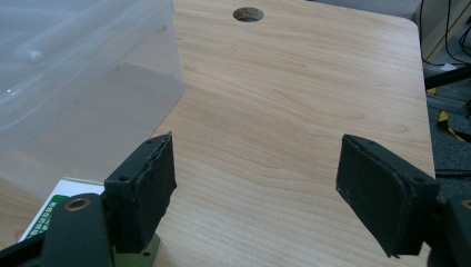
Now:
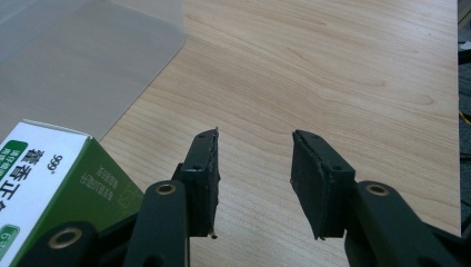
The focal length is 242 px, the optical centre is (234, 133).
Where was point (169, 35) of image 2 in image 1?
[170, 87]
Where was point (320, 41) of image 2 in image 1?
[303, 82]
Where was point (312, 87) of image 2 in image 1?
[299, 123]
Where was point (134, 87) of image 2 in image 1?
[141, 135]
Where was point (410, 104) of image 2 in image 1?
[387, 132]
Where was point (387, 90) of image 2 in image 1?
[365, 122]
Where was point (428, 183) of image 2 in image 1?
hidden
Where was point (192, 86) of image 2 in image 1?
[192, 130]
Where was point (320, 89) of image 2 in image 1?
[306, 125]
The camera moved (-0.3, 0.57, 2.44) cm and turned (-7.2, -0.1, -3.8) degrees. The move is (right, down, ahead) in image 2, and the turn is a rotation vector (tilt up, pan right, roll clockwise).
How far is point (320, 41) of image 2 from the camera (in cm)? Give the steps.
Match in image 1: (303, 82)
Lens distortion: small
Without the rotation = (303, 82) rotated by (7.2, 0.1, 3.8) degrees = (310, 54)
Shift in y = 54 - 41 = 13 px
Pixels from centre = 54 - 133 = -79 px
Depth = (focal length × move down - pixels from centre × move ahead) / shift = (242 × 0.57 - (-79) × 2.44) / 13 = (137.94 - (-192.76)) / 13 = 330.7 / 13 = 25.4 cm
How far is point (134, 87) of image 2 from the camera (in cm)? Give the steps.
Match in image 1: (141, 135)
Lens distortion: small
Without the rotation = (141, 135) rotated by (7.2, 0.1, 3.8) degrees = (142, 98)
Shift in y = 98 - 87 = 11 px
Pixels from centre = 98 - 133 = -35 px
Depth = (focal length × move down - pixels from centre × move ahead) / shift = (242 × 0.57 - (-35) × 2.44) / 11 = (137.94 - (-85.4)) / 11 = 223.34 / 11 = 20.3 cm
